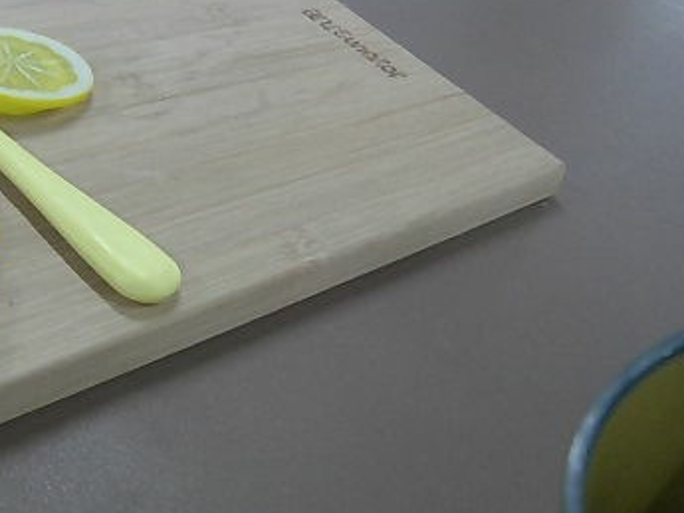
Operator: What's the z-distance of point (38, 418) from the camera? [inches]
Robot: About 10.2 inches from the camera.
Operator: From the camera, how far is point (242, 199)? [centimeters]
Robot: About 33.2 centimeters.
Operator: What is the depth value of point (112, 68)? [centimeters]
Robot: Roughly 38.3 centimeters.
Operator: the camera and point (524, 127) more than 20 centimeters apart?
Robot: yep
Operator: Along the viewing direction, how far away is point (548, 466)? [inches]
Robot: Around 11.3 inches.
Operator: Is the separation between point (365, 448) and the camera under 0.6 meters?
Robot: yep
